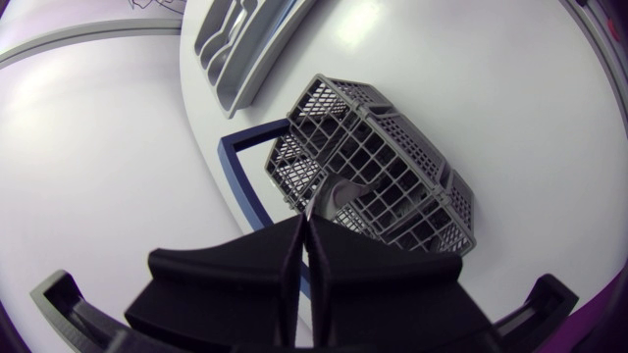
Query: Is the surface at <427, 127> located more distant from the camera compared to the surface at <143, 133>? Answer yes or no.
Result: No.
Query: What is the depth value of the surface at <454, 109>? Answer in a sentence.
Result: Seen from the camera, the surface at <454, 109> lies at a depth of 22.3 cm.
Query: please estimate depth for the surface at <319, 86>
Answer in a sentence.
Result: The surface at <319, 86> lies at roughly 21.1 cm from the camera.
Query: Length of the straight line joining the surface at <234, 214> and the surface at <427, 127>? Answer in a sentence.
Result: The straight-line distance between the surface at <234, 214> and the surface at <427, 127> is 58.9 cm.
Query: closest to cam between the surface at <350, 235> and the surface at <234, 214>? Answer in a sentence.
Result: In the comparison between the surface at <350, 235> and the surface at <234, 214>, the closer to the camera is the surface at <350, 235>.
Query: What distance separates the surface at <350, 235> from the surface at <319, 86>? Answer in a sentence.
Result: From the surface at <350, 235> to the surface at <319, 86> it is 17.1 cm.
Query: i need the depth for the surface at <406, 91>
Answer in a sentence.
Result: Measured from the camera, the surface at <406, 91> is 25.9 cm away.
